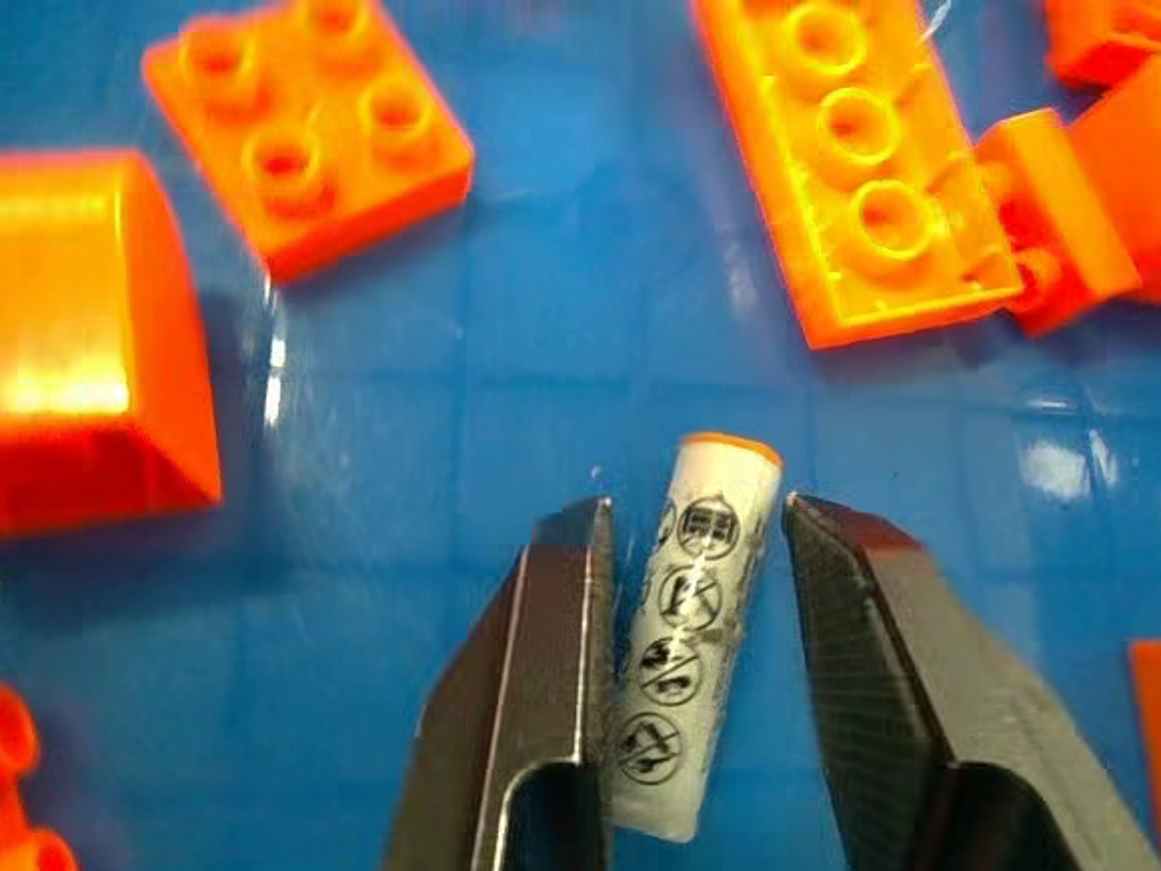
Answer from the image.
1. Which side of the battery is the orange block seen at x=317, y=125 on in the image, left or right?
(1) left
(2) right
1
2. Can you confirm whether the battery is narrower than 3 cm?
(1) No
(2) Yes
2
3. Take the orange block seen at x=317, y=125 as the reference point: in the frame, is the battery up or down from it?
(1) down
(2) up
1
